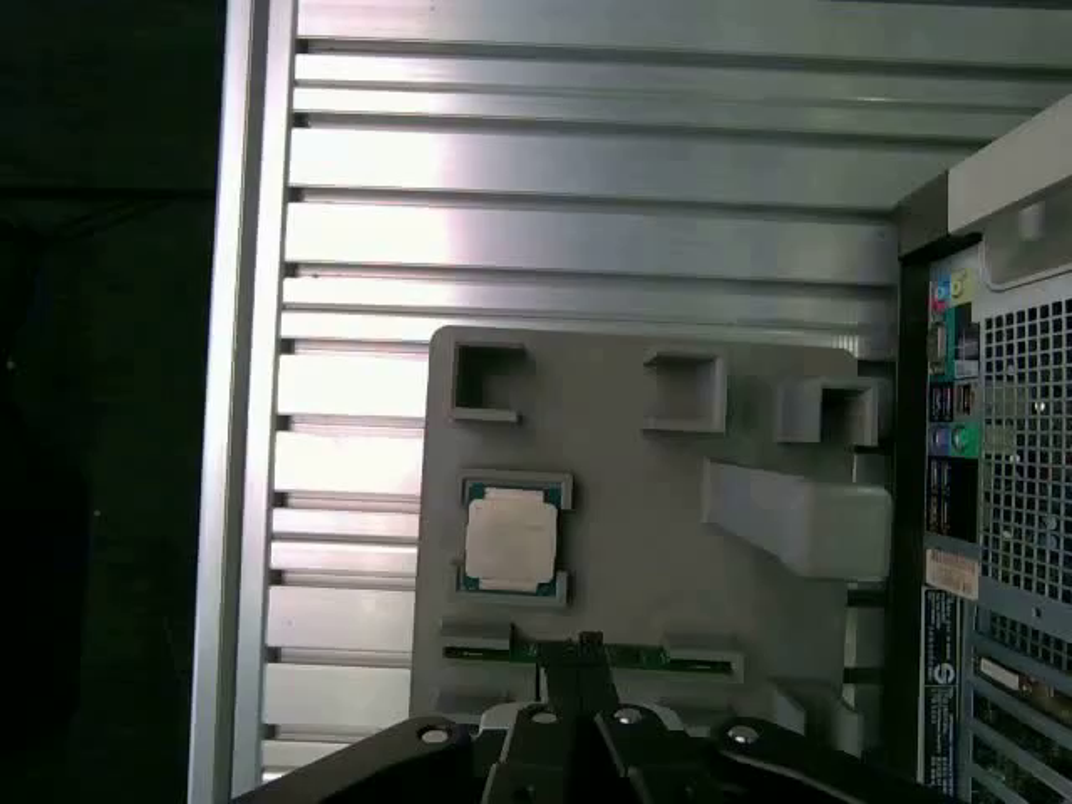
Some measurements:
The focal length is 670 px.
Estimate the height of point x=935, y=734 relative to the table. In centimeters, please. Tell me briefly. Its height is 1.7cm.
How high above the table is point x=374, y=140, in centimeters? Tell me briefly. It's 0.0cm up.
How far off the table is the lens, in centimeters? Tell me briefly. The camera is at 34.4cm.
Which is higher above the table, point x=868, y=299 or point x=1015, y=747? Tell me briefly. It's point x=1015, y=747.
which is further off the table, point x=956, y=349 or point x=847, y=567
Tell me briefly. Point x=847, y=567 is higher.
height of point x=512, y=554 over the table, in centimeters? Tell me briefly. Its height is 2.1cm.
